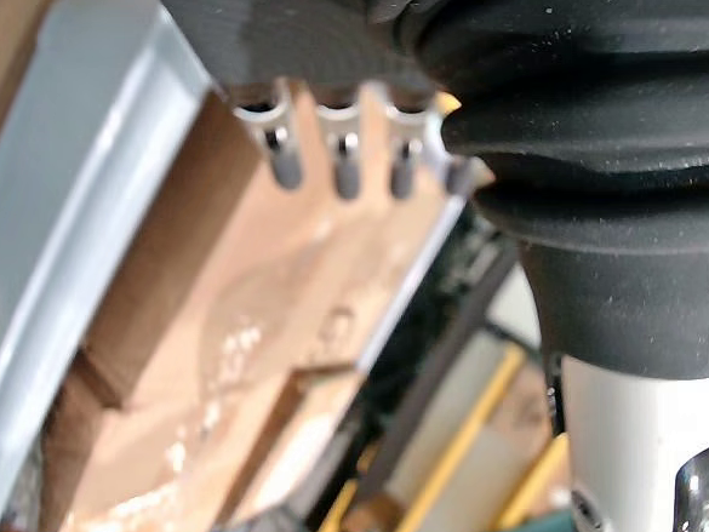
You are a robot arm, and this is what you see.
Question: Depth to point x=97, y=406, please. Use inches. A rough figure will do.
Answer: That's 9 in.

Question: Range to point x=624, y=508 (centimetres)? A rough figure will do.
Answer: About 7 cm from the camera.

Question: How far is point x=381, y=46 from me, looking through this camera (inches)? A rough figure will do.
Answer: 3 in.

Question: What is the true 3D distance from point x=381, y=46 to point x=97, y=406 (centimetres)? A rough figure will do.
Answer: Looks like 25 cm.

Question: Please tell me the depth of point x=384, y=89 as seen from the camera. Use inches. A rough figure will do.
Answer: The depth is 4 in.

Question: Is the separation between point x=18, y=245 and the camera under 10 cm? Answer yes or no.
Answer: no

